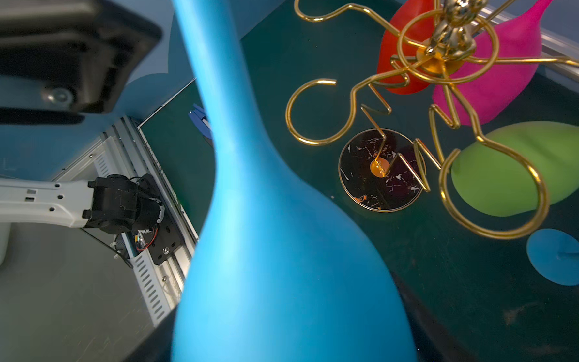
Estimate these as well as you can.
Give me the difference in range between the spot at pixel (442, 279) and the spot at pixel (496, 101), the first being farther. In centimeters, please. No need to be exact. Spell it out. Thirteen centimetres
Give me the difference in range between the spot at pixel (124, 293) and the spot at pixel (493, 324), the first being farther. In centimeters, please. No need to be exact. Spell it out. Fifteen centimetres
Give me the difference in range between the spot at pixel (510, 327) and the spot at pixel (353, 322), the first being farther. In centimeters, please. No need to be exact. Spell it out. Twenty-eight centimetres
